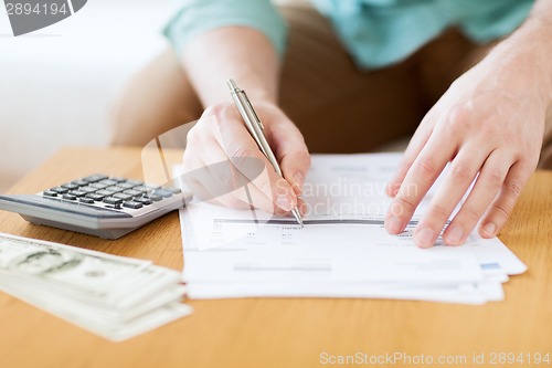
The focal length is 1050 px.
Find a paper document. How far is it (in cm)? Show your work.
Pixel: (336, 246)
Endpoints: (183, 237), (524, 266)
Span in the image = √((524 − 183)² + (266 − 237)²) = 342 px
Actual span ≈ 26.1 cm
Depth = focal length × actual span ÷ span in the image = 1050 × 26.1 ÷ 342 = 80.1 cm
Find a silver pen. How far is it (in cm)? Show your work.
Pixel: (256, 132)
Endpoints: (231, 80), (301, 225)
Span in the image = √((301 − 231)² + (225 − 80)²) = 161 px
Actual span ≈ 13.5 cm
Depth = focal length × actual span ÷ span in the image = 1050 × 13.5 ÷ 161 = 88.0 cm
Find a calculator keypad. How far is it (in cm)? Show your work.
Pixel: (110, 192)
Endpoints: (44, 190), (179, 192)
Span in the image = √((179 − 44)² + (192 − 190)²) = 135 px
Actual span ≈ 11.3 cm
Depth = focal length × actual span ÷ span in the image = 1050 × 11.3 ÷ 135 = 87.9 cm
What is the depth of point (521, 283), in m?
0.78
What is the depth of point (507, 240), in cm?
84.1
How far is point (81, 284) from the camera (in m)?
0.74
